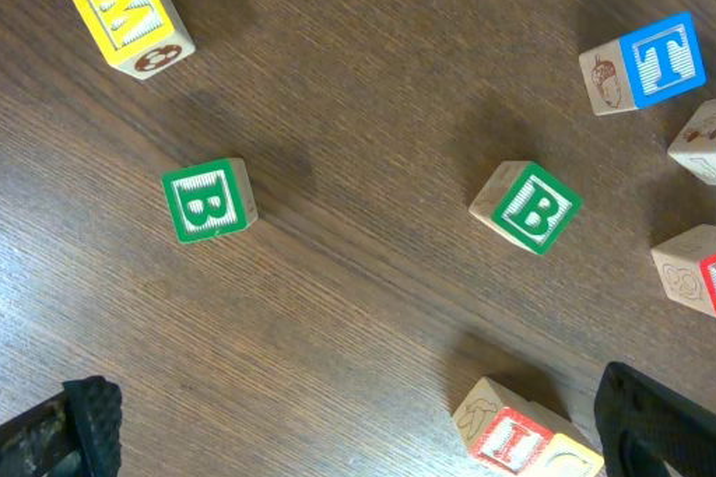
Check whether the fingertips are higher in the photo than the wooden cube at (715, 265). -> No.
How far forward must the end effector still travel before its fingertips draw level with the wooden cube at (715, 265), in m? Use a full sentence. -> Moving straight along its axis, the tool tip reaches the level of the wooden cube at (715, 265) after 0.104 m.
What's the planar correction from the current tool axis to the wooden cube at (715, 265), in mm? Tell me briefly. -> Go 165 mm to the right and 26 mm down.
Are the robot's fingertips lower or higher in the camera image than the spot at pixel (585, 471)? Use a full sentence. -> In the camera image, the robot's fingertips appear higher than the spot at pixel (585, 471).
